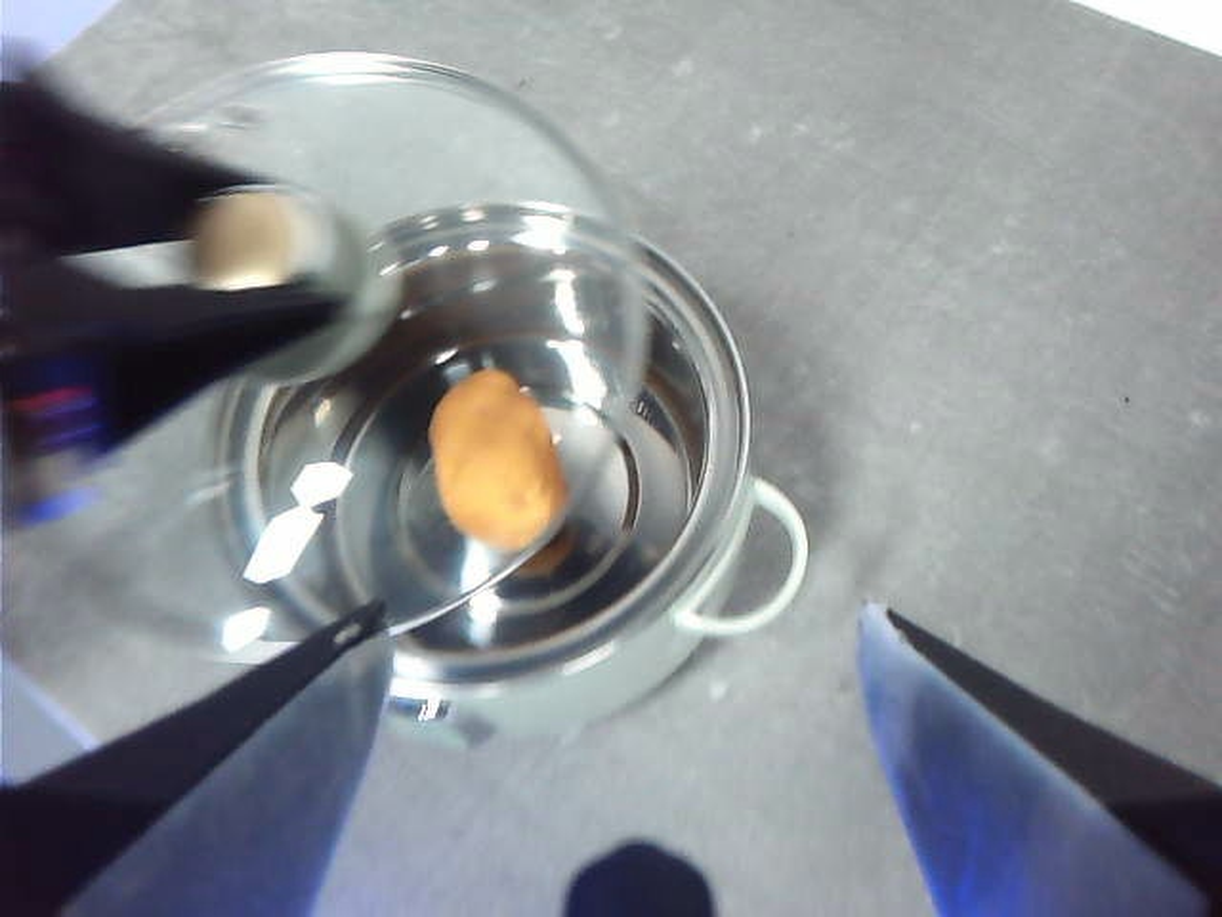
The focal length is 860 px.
Prompt: Whats the length of the potato
A: 0.372 m
B: 0.184 m
C: 0.091 m
Response: C

Prompt: How much is the width of the potato?
A: 0.037 m
B: 0.023 m
C: 0.059 m
Response: C

